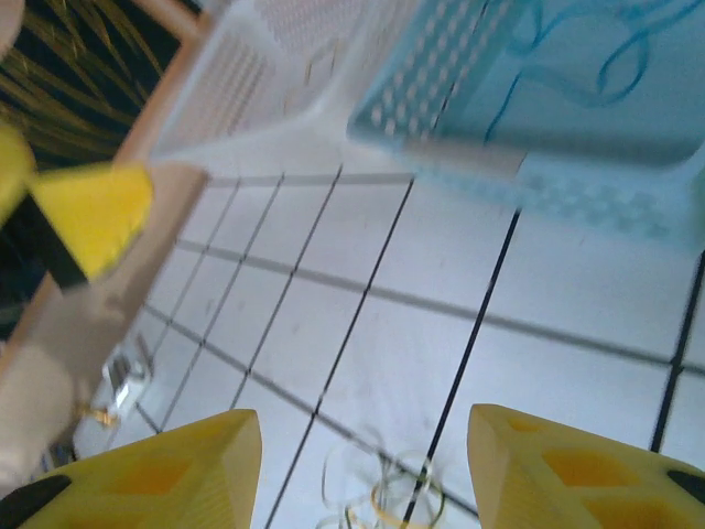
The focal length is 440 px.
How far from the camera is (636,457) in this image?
6.6cm

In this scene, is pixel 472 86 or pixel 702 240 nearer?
pixel 702 240

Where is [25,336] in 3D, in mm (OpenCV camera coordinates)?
(-450, 93, 593)

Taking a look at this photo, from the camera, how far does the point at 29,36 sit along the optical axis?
554 mm

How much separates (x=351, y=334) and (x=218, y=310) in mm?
205

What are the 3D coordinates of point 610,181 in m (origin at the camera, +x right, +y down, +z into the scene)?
(0.096, -0.033, 0.161)

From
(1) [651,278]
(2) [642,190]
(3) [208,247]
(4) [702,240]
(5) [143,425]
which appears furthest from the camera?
(3) [208,247]

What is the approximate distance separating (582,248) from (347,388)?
17.7 centimetres

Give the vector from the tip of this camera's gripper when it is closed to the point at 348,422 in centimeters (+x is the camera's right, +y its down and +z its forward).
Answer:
(-0.4, 7.0, 20.3)

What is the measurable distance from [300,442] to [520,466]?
27.8 centimetres

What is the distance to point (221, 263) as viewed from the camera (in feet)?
1.684

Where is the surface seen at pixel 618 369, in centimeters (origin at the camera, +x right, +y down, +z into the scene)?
(12.7, 4.8, 20.5)

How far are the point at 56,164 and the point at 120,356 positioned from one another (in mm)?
284

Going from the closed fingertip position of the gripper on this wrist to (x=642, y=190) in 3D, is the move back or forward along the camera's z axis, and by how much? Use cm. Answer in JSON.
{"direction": "forward", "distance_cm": 6.0}

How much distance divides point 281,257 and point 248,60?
0.321 m

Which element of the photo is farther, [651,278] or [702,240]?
[651,278]

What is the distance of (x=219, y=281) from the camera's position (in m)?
0.499

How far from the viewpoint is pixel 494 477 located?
0.077 meters

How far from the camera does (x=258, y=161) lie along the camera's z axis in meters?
0.453

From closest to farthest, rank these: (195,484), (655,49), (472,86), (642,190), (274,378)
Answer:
(195,484) → (642,190) → (655,49) → (472,86) → (274,378)

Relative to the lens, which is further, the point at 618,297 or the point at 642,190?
the point at 618,297

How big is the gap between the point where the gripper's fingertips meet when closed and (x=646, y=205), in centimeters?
15.8

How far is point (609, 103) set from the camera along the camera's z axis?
26.3 centimetres

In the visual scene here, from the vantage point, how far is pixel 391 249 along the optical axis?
33.9 centimetres

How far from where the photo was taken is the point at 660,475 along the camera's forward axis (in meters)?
0.062

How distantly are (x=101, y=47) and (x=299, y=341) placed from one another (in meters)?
0.541

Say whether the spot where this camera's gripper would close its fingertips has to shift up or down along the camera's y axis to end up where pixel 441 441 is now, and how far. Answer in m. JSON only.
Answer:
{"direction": "down", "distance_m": 0.064}
